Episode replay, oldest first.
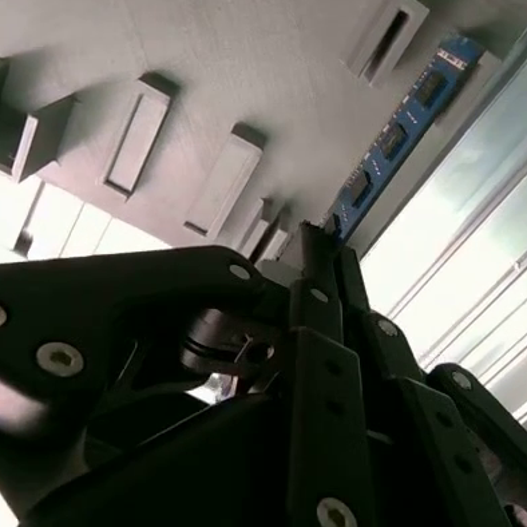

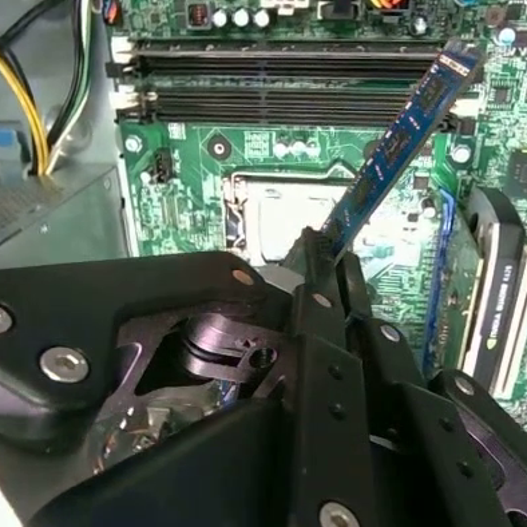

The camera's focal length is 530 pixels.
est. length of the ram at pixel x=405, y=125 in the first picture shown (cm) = 7
